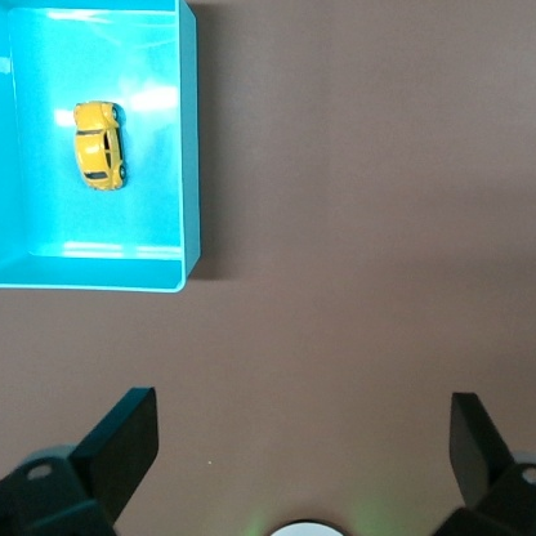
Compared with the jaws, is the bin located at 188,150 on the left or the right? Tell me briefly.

Looks like left.

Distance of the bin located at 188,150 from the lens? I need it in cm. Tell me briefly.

Close to 55.4 centimetres.

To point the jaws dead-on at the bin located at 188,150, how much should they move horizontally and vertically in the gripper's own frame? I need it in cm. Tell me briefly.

Move 15.5 centimetres left and 11.9 centimetres up.

